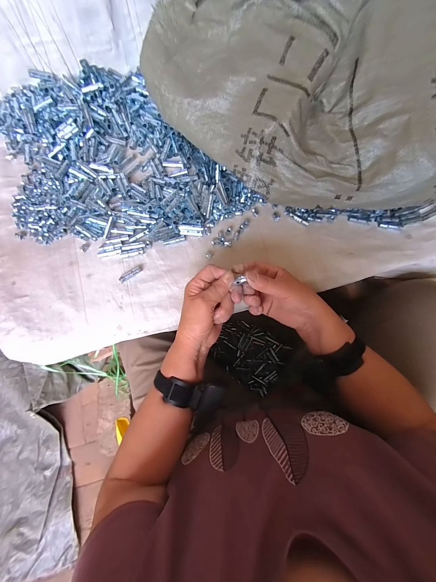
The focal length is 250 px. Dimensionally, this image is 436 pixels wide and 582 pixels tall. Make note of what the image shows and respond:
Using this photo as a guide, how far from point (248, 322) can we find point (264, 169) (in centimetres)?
44.9

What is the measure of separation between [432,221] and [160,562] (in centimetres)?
64.4

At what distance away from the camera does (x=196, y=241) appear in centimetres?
47.4

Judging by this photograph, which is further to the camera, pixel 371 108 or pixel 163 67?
pixel 163 67

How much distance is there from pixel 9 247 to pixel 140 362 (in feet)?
1.051

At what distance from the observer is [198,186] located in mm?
473

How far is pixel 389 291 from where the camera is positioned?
0.508 m

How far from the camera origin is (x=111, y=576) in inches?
8.15

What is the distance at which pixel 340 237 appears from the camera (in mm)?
477

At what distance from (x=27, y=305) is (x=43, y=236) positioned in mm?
127

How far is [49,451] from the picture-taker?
78.7 cm

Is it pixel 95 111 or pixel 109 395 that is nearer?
pixel 95 111

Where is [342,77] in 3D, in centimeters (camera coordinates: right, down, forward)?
(18.6, -31.9, 38.1)

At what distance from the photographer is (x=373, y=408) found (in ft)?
1.097

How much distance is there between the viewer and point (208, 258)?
462mm

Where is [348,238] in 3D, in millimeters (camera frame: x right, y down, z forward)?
(245, -99, 477)

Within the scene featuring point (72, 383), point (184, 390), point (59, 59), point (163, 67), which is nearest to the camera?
point (184, 390)

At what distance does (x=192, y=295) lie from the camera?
37.3 centimetres

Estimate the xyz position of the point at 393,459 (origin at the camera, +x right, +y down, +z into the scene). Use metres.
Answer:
(0.184, 0.177, 0.264)

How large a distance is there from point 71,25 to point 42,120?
6.26 inches

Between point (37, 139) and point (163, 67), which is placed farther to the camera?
point (37, 139)

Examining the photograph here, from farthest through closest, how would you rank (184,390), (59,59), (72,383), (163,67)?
1. (72,383)
2. (59,59)
3. (163,67)
4. (184,390)

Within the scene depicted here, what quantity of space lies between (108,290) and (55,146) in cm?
29.3
